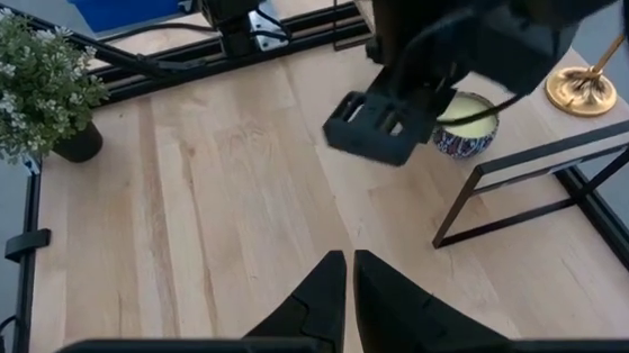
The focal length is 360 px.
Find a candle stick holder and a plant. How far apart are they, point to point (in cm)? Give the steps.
Candle stick holder: at (582, 92), depth: about 36.8 cm
Plant: at (26, 93), depth: about 41.9 cm
Difference across the image: about 60.9 cm
Depth difference = 41.9 - 36.8 = 5.1 cm
Distance = sqrt(difference across the image^2 + depth difference^2) = sqrt(60.9^2 + 5.1^2) = 61.1 cm
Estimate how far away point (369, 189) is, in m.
0.515
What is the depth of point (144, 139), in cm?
59.0
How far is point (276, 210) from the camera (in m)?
0.510
